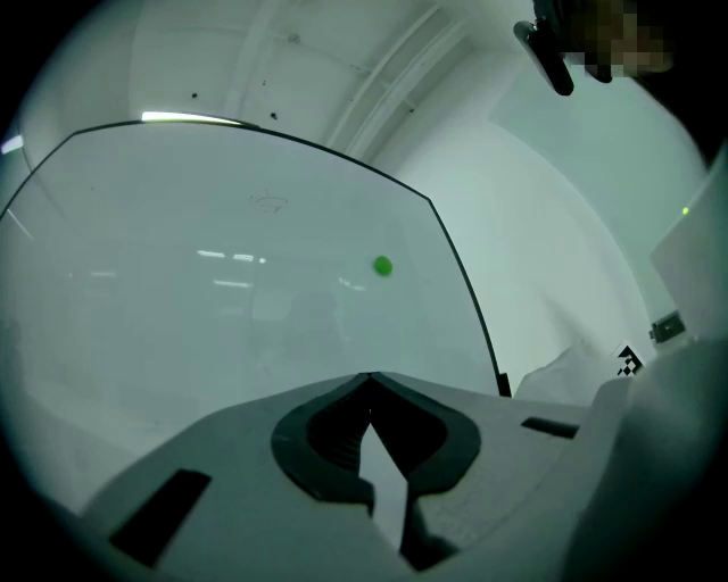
Query: distance point (494,326) and point (495,262)
(Unit: m)
Result: About 0.316 m.
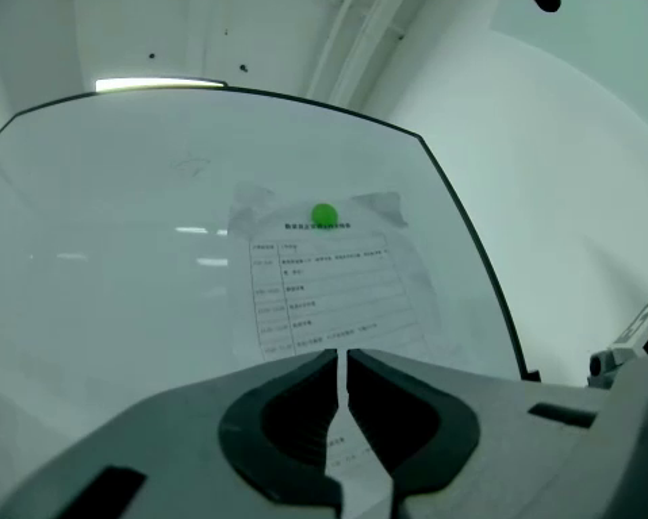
Query: distance point (378,95) and the sheet @ (334,288)
(Unit: m)
Result: About 2.143 m.
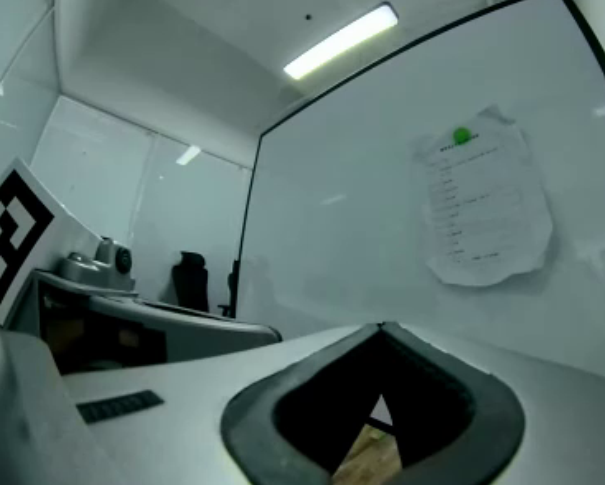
Query: distance point (401,80) and the paper @ (482,200)
(Unit: m)
Result: About 0.380 m.
